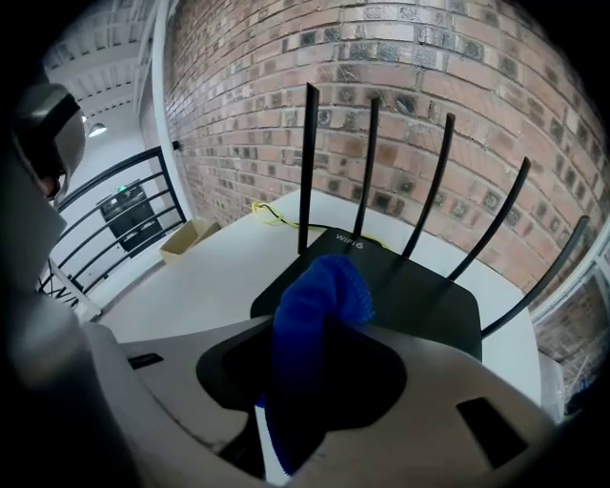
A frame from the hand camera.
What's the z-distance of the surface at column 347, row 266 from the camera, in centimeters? Around 11.7 centimetres
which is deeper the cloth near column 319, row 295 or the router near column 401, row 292 The router
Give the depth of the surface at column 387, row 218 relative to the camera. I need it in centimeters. Around 35.8 centimetres
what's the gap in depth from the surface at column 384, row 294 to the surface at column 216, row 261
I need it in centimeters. Around 7.7 centimetres
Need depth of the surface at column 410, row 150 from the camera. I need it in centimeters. Around 25.3 centimetres
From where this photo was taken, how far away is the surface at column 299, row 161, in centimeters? Around 43.9 centimetres
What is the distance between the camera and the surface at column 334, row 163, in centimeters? Around 38.1 centimetres
